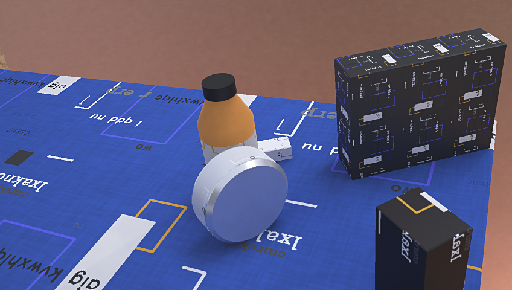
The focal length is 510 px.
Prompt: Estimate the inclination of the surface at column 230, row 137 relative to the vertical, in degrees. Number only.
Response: 0

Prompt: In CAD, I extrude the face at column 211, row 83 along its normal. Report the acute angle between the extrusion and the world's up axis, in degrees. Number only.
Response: 0

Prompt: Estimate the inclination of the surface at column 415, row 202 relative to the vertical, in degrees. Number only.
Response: 90

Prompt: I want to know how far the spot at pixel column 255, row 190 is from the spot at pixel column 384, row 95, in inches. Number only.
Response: 6

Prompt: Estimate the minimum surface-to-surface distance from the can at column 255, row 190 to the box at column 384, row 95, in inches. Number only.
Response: 3

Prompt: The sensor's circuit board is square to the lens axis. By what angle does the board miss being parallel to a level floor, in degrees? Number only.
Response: 56

